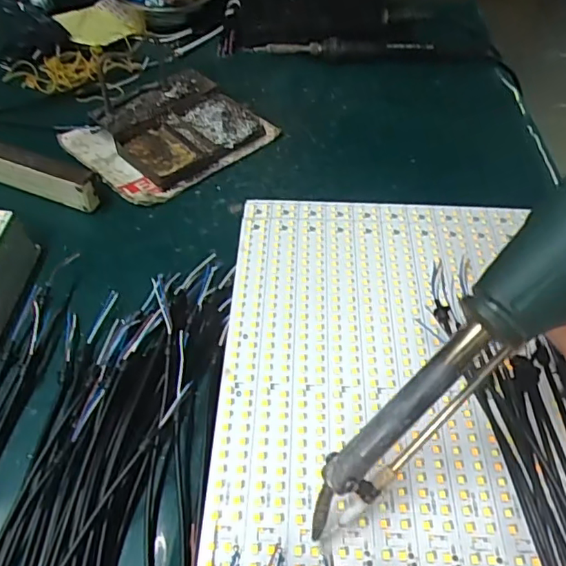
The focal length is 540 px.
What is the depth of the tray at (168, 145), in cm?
46.0
